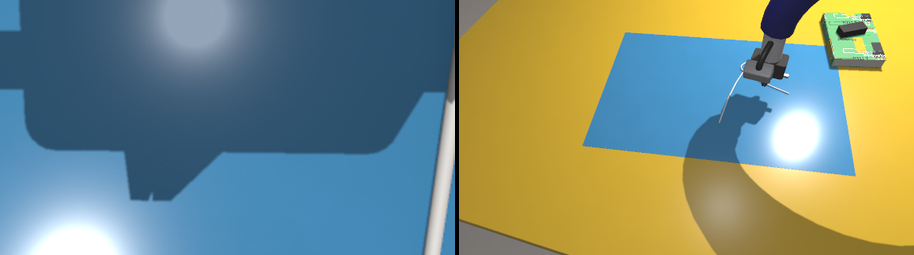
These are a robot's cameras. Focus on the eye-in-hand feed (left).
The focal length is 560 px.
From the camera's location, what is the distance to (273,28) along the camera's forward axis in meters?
0.125

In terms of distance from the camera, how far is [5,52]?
0.121 meters

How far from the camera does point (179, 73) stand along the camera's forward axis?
0.126 m

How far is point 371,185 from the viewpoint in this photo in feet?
0.450

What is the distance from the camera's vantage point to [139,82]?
0.125 metres

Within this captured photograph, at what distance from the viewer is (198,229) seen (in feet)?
0.447

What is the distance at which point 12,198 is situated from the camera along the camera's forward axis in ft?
0.426

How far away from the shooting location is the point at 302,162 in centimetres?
13.4
